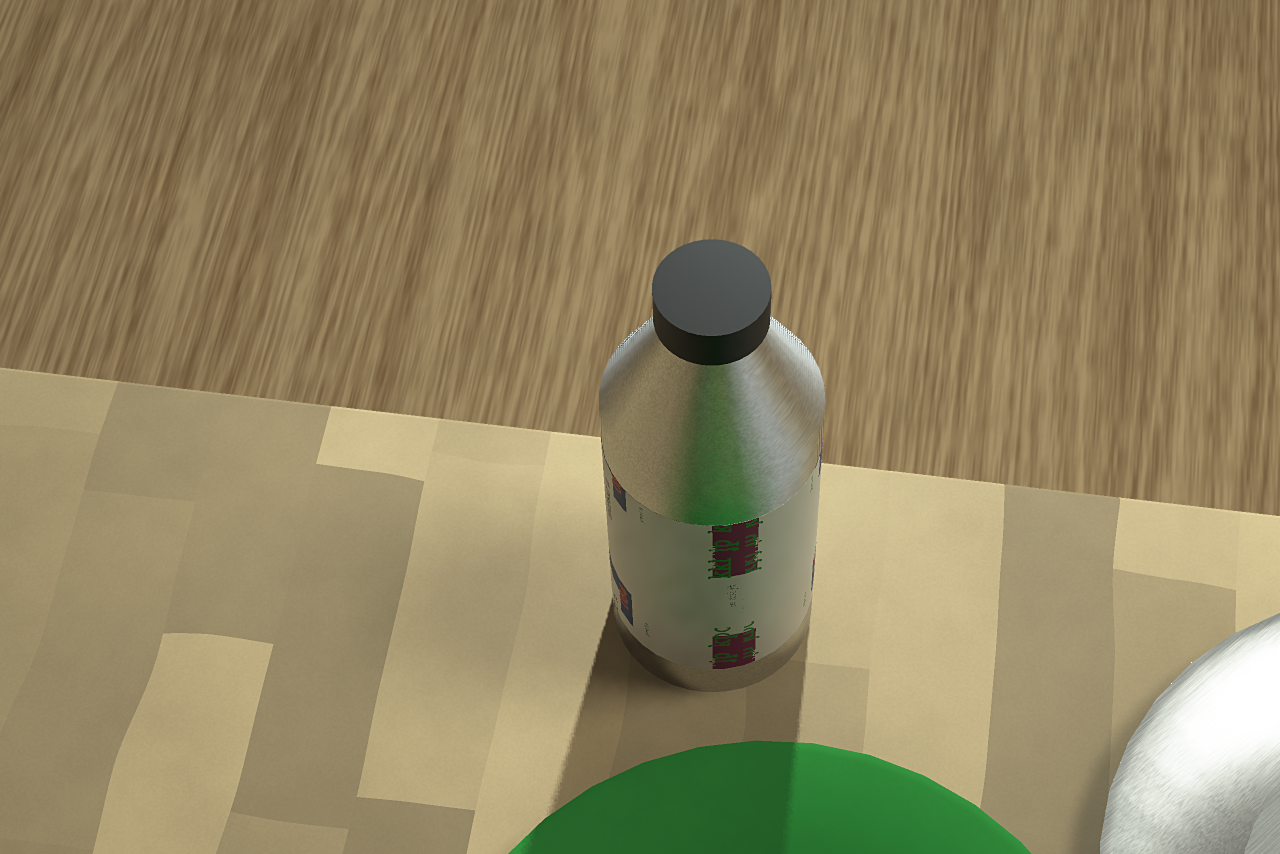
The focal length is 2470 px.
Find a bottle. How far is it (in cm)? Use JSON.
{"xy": [712, 475], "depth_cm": 64.2}
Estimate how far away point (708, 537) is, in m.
0.664
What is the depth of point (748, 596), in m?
0.695
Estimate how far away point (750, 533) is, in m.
0.665
